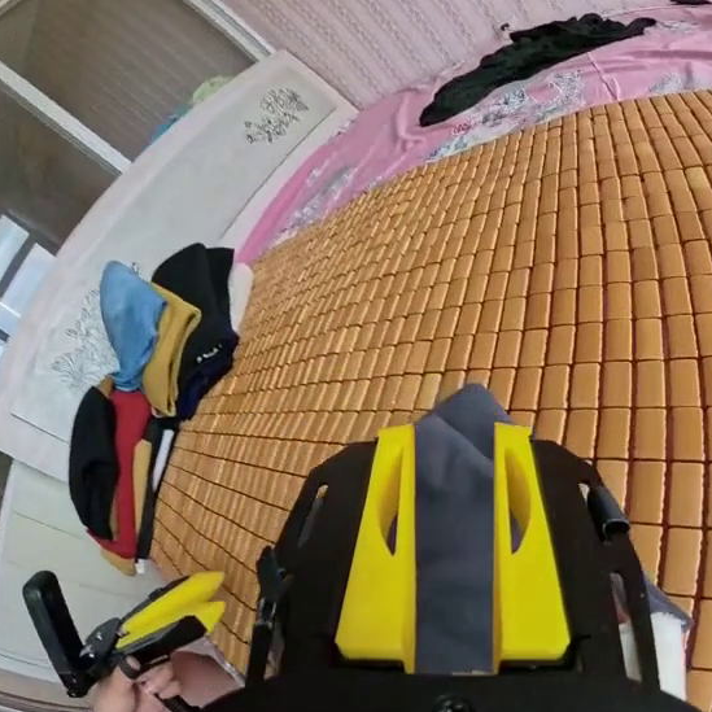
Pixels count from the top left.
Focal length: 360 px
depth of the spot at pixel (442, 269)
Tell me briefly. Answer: The spot at pixel (442, 269) sits about 43.8cm away.
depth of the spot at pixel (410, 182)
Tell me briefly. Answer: The spot at pixel (410, 182) sits about 68.2cm away.
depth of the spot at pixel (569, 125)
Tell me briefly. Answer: The spot at pixel (569, 125) sits about 45.0cm away.
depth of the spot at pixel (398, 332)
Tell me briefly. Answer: The spot at pixel (398, 332) sits about 42.6cm away.
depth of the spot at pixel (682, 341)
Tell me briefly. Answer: The spot at pixel (682, 341) sits about 19.3cm away.
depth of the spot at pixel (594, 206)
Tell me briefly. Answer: The spot at pixel (594, 206) sits about 32.3cm away.
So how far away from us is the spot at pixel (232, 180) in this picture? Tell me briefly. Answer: Roughly 135.4cm.
